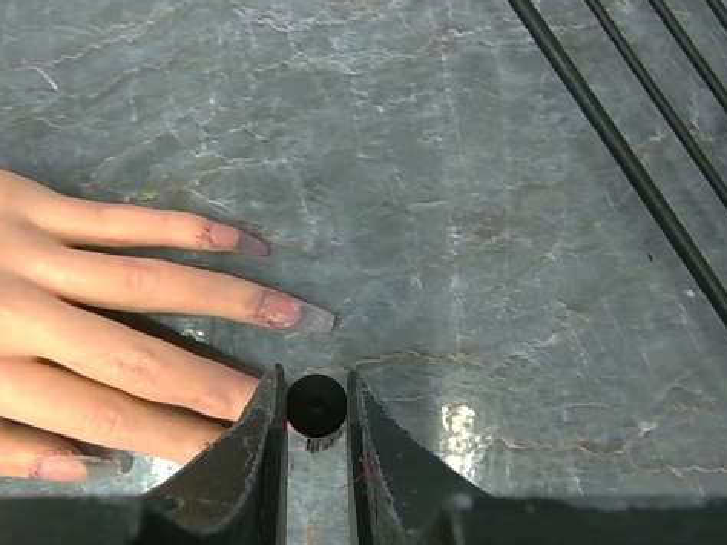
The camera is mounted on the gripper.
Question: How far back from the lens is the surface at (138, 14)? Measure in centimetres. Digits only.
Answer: 21

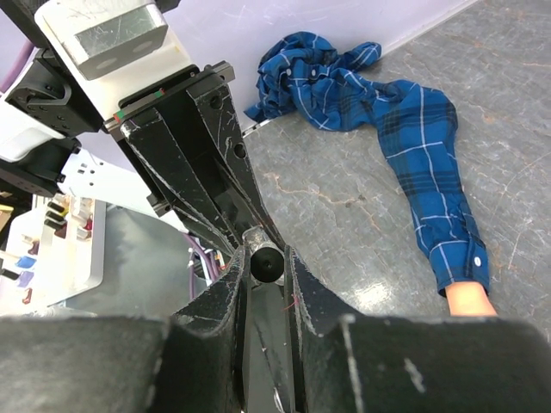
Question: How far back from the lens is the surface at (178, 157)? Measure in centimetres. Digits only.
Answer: 19

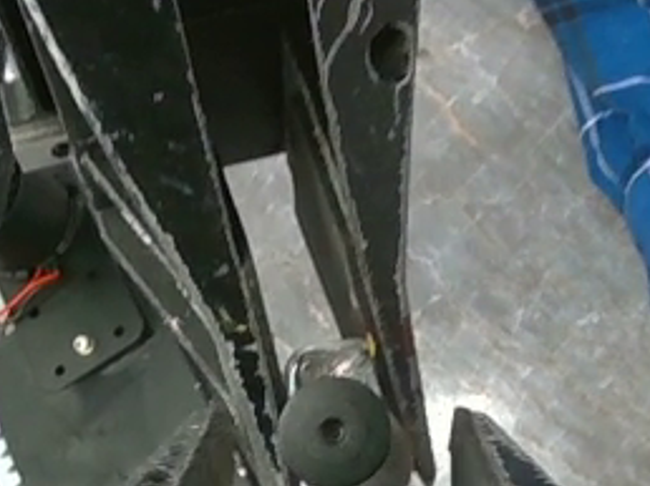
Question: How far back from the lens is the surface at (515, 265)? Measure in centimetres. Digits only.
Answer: 50

